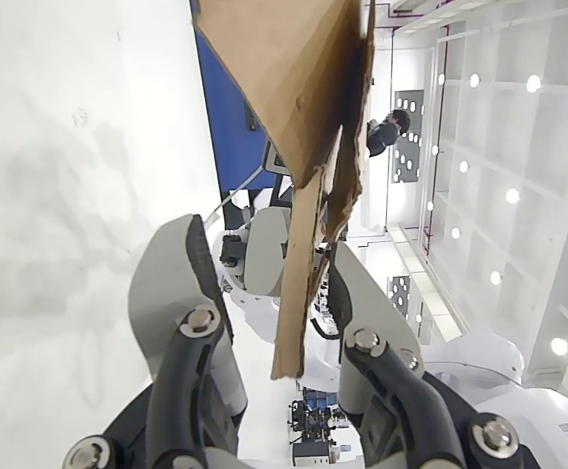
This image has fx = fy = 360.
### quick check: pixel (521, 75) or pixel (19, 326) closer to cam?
Pixel (19, 326) is nearer the lens.

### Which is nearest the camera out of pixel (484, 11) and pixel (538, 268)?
The nearer one is pixel (538, 268).

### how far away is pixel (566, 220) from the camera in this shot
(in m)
It's 4.82 meters away.

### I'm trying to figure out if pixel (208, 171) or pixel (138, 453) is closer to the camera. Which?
Pixel (138, 453), by the look of it.

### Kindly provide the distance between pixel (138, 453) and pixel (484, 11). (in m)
8.42 meters or so.

